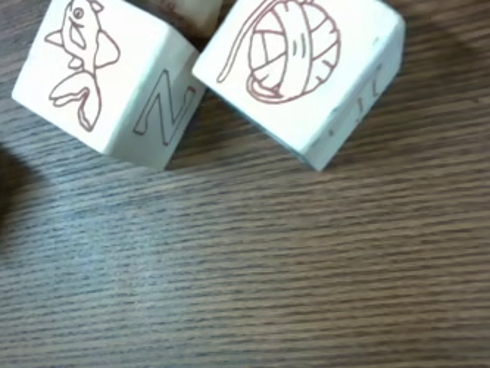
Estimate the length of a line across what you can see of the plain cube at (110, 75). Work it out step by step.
Actual size ≈ 3.8 cm
Opposite edges: (36, 38), (190, 115)
Size in pixels = √((190 − 36)² + (115 − 38)²) = 172 px
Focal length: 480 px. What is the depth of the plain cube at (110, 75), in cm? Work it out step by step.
Distance = focal length × actual size ÷ size in pixels = 480 × 3.8 ÷ 172 = 10.6 cm
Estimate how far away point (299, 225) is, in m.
0.121
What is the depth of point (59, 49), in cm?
10.3
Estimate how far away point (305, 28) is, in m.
0.089
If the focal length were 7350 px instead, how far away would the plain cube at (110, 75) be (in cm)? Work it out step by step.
Distance = focal length × actual size ÷ size in pixels = 7350 × 3.8 ÷ 172 = 162.4 cm
